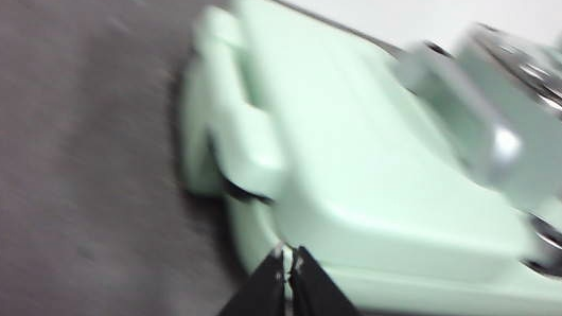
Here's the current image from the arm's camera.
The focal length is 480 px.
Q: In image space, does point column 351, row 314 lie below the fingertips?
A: yes
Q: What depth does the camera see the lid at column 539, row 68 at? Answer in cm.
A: 36.9
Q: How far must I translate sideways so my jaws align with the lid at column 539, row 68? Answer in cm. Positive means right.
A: 19.0
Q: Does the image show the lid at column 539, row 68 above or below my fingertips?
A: above
